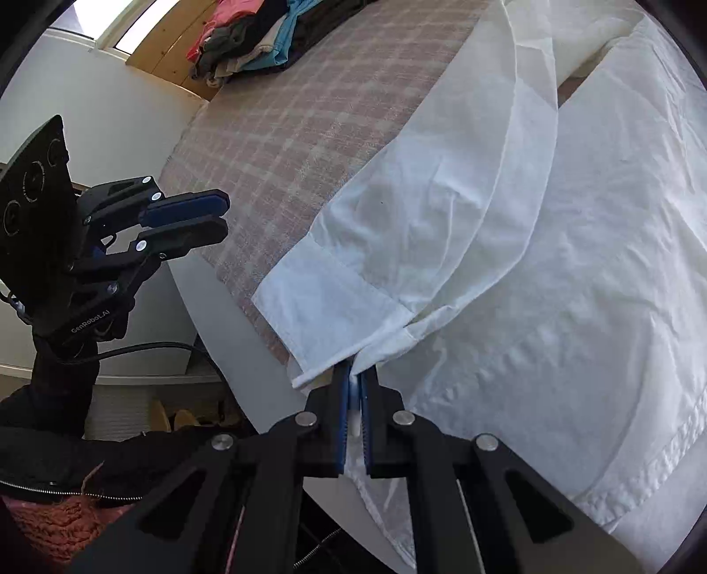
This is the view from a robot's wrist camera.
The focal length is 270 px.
Operator: which is nearer, the spot at (346, 324) or the spot at (271, 289)
[1] the spot at (271, 289)
[2] the spot at (346, 324)
Robot: [2]
Operator: which is nearer, the spot at (243, 149) or the spot at (465, 227)
[1] the spot at (243, 149)
[2] the spot at (465, 227)
Robot: [2]
Operator: which is nearer, the spot at (162, 111) or the spot at (338, 400)
[1] the spot at (338, 400)
[2] the spot at (162, 111)
Robot: [1]
